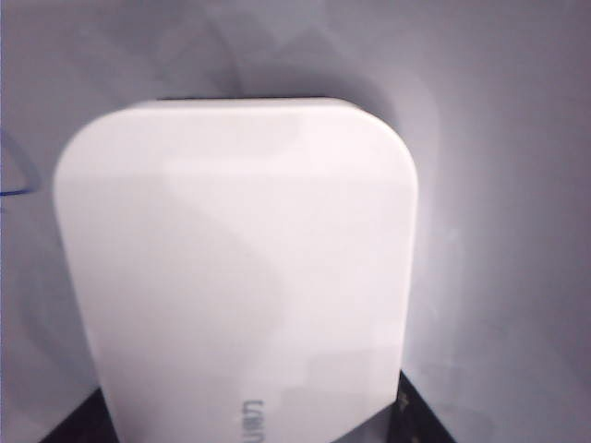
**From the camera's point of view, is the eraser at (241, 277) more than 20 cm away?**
nope

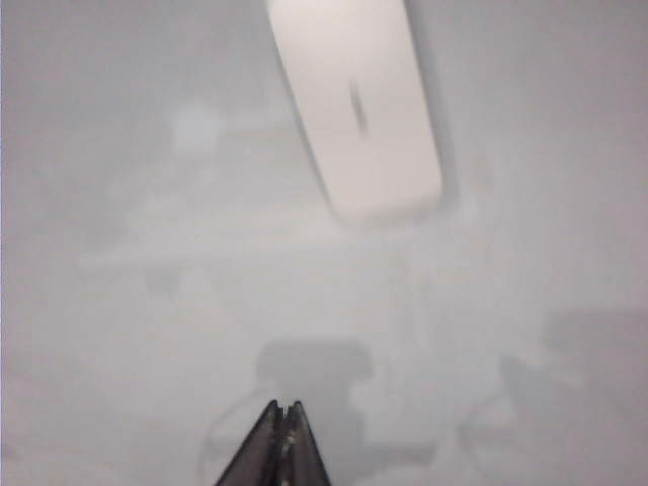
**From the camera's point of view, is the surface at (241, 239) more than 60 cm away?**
nope

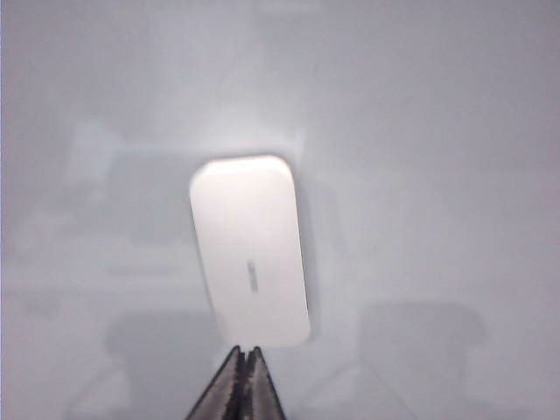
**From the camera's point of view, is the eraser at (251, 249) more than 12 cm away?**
yep

